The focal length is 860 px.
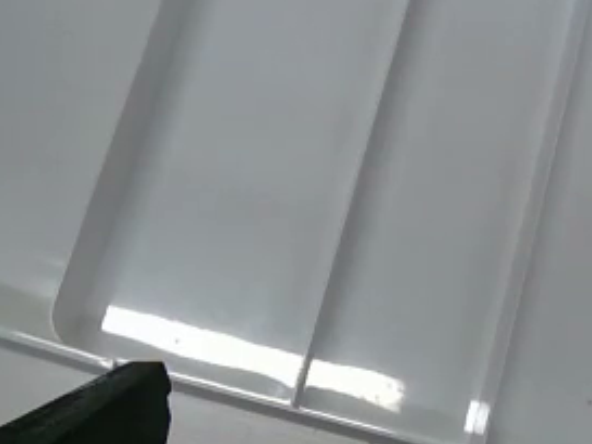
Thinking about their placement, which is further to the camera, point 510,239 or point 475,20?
point 475,20

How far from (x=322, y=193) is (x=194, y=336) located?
3.40 inches

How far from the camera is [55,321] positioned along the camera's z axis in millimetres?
363

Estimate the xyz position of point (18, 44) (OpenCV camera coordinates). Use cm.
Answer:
(-12.6, -8.1, 42.6)

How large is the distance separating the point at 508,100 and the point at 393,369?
0.461 feet

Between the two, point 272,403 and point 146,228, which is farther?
point 146,228

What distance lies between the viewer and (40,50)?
1.392ft

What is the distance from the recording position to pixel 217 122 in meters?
0.409

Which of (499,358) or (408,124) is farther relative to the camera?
(408,124)

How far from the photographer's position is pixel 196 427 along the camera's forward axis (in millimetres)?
377

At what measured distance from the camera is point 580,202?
0.390 m

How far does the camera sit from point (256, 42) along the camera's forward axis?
0.419 m

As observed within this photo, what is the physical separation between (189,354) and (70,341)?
4.9 centimetres

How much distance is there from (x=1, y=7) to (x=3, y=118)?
0.055 m

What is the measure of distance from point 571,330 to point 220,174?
17.6 centimetres

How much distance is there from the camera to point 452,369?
0.373m

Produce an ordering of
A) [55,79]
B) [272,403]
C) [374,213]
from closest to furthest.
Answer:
[272,403]
[374,213]
[55,79]

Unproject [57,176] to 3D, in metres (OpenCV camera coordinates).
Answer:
(-0.106, -0.020, 0.408)

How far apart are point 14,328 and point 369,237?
16.1 centimetres

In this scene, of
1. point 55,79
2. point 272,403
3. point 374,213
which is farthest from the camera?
point 55,79

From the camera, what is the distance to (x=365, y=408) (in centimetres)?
37.2

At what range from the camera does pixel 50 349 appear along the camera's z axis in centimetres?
36.5

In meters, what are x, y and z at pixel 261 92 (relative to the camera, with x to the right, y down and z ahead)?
(-0.015, -0.060, 0.412)
